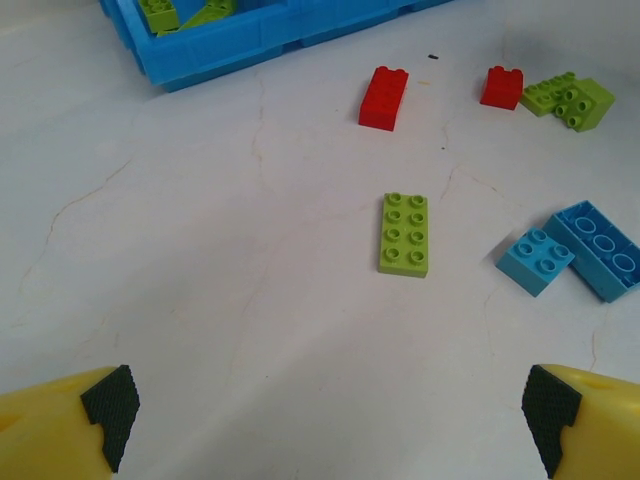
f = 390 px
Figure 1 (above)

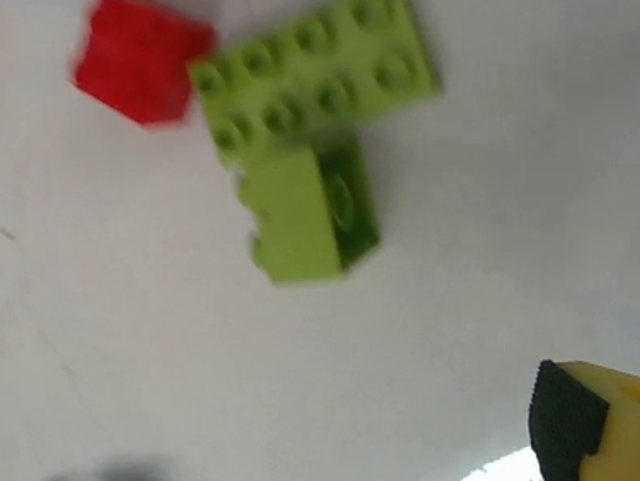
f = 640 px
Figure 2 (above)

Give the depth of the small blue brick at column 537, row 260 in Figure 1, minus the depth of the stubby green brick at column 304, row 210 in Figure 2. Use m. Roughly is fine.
0.10
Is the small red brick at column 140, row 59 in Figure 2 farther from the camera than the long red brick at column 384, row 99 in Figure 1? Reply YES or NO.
NO
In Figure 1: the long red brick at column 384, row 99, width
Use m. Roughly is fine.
0.03
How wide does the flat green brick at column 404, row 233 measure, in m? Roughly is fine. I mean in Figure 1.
0.03
